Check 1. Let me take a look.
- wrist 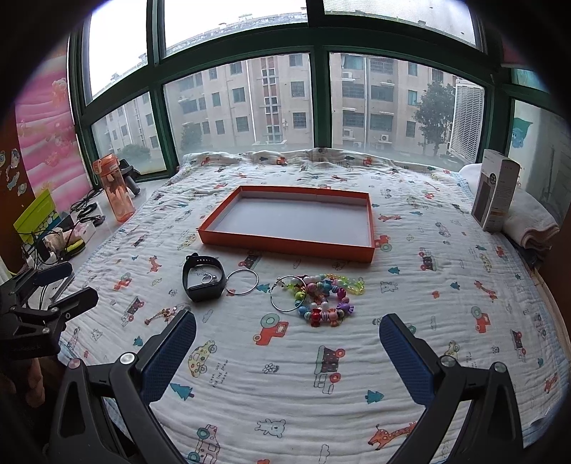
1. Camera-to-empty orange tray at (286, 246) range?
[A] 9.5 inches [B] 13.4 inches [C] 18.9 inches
B
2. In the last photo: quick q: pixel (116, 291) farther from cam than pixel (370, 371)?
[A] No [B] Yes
B
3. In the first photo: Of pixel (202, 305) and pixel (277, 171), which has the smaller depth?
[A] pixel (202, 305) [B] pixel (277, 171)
A
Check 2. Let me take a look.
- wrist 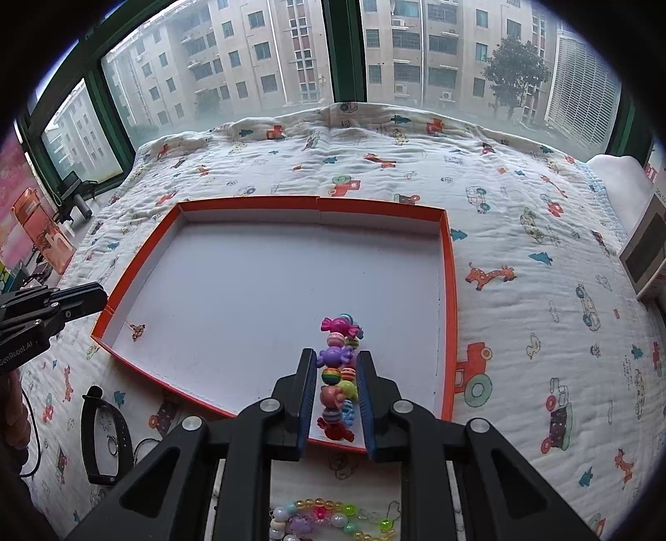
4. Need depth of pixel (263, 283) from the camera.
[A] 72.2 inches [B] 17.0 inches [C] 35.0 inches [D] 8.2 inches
D
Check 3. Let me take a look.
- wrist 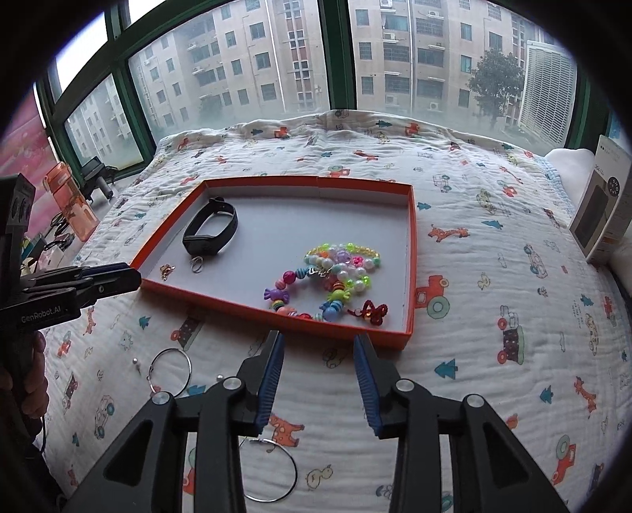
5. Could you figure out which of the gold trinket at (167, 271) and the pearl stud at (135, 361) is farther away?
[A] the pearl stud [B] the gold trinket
B
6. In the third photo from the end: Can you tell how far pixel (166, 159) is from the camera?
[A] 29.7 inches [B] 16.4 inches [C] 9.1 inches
A
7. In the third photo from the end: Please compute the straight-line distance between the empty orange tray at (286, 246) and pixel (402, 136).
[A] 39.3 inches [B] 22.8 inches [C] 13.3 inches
B
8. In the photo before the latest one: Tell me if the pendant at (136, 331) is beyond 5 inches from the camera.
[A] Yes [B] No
A
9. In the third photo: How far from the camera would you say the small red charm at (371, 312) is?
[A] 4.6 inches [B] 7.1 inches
B
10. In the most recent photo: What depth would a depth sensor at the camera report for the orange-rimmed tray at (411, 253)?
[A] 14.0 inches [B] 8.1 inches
B
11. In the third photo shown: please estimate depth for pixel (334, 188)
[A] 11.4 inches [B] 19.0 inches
A
